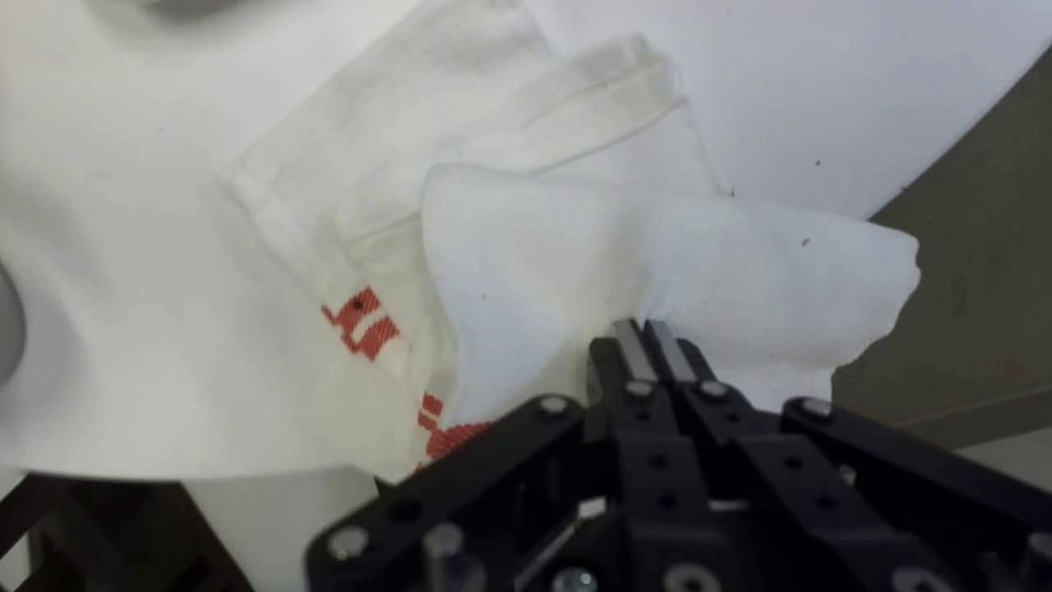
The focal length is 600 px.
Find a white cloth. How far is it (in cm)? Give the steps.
Pixel: (779, 282)
Edge pixels: (440, 295), (918, 274)
Size in the image = √((918 − 440)² + (295 − 274)²) = 478 px
Physical size ≈ 14.0 cm
Distance from the camera = focal length × physical size / size in the image = 600 × 14.0 / 478 = 17.6 cm
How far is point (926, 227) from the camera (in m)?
1.018
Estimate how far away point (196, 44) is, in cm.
23.6
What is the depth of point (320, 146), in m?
0.234
